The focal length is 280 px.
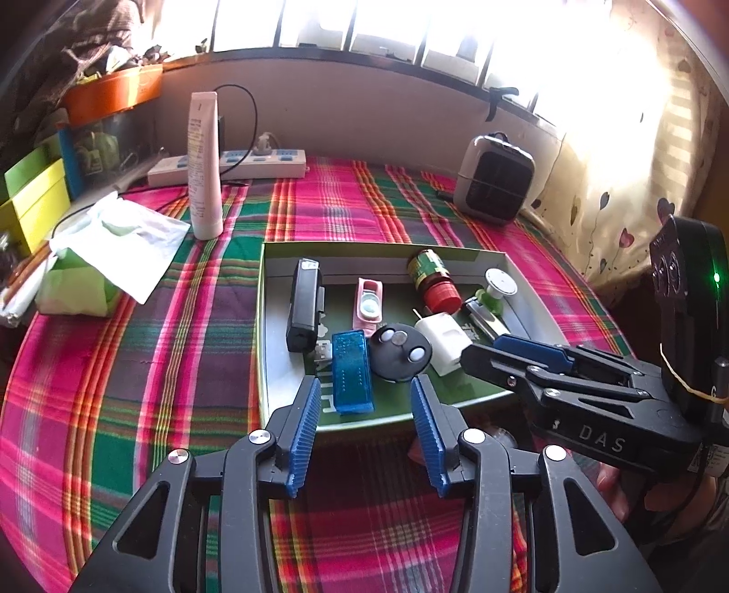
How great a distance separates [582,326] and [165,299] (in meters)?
0.45

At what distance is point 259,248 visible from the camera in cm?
24.8

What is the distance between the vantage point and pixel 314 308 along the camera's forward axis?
179 millimetres

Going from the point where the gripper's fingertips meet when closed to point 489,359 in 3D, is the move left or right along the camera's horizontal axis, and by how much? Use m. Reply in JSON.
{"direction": "right", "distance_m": 0.070}

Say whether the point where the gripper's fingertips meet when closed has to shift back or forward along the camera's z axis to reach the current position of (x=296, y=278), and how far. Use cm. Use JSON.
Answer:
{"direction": "forward", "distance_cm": 6.0}

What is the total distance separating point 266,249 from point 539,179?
63.1 cm

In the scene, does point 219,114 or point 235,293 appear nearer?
point 235,293

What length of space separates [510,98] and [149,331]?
735 mm

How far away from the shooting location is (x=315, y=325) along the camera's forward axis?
0.561 feet

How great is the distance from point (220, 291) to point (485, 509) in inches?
8.70

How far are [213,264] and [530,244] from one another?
0.46 meters

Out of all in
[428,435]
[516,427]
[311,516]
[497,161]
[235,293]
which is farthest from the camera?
[497,161]

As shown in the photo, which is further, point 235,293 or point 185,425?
point 235,293

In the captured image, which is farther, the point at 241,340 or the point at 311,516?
the point at 241,340

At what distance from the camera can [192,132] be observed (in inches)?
6.81

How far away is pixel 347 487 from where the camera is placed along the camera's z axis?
5.20 inches

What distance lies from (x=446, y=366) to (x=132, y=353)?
22.6cm

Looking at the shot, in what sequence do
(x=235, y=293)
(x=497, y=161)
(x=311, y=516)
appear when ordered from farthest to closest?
1. (x=497, y=161)
2. (x=235, y=293)
3. (x=311, y=516)

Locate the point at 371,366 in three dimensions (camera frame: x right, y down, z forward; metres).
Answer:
(0.005, 0.035, 0.177)

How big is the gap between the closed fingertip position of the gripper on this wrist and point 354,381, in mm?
28

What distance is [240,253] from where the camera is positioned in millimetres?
237

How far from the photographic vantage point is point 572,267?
0.40 m

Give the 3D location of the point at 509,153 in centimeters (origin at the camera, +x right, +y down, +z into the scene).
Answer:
(21.3, -23.0, 32.3)

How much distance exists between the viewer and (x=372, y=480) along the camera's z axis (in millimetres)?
137

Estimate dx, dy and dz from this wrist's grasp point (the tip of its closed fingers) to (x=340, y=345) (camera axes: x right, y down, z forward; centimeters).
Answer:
(-1.4, -1.3, 4.2)

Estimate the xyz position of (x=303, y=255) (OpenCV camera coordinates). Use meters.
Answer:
(-0.048, -0.044, 0.218)

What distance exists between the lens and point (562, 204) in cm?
51.2
